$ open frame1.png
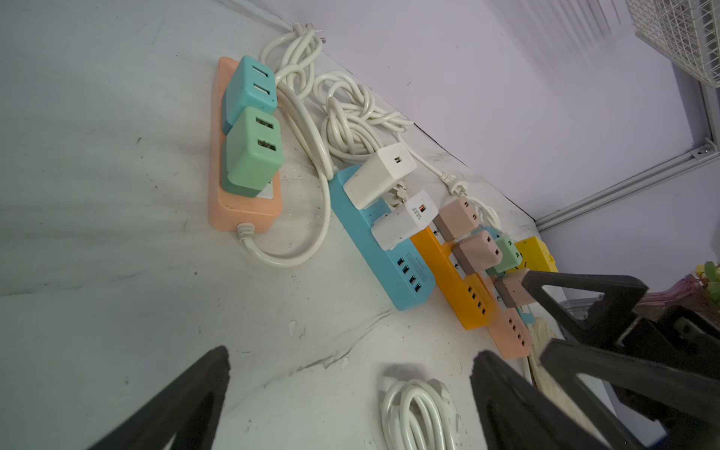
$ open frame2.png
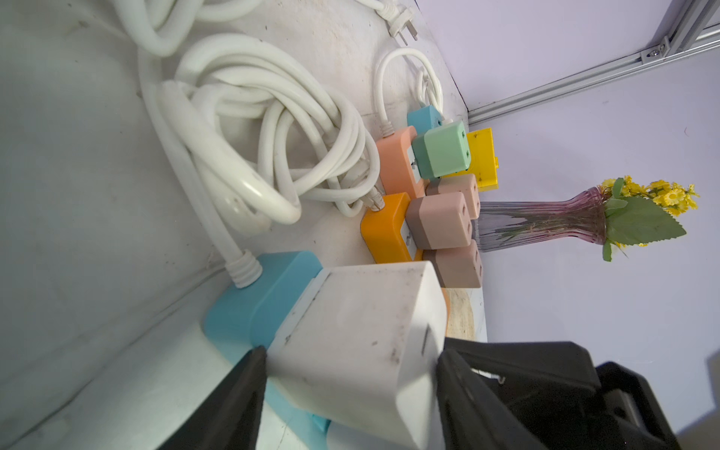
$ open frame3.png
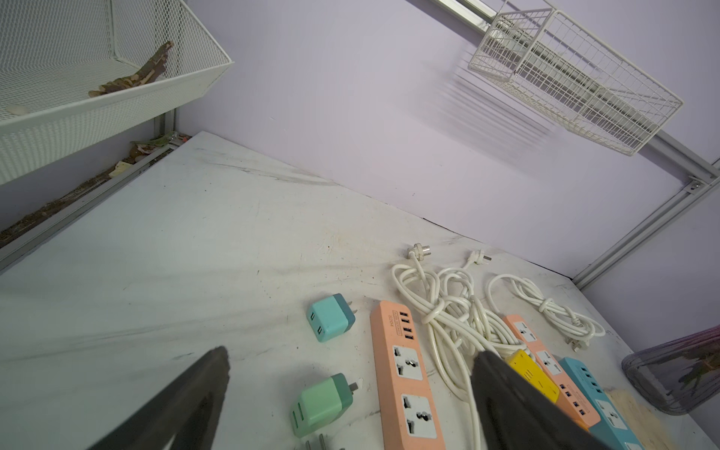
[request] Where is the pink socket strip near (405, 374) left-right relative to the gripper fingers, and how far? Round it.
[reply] 6 cm right
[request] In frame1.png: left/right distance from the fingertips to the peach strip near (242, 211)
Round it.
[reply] 8 cm left
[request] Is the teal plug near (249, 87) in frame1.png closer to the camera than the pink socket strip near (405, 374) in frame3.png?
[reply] yes
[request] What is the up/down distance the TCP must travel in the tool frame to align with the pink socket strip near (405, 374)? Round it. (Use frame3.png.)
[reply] 18 cm down
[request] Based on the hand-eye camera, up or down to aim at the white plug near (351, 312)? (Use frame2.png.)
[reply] up
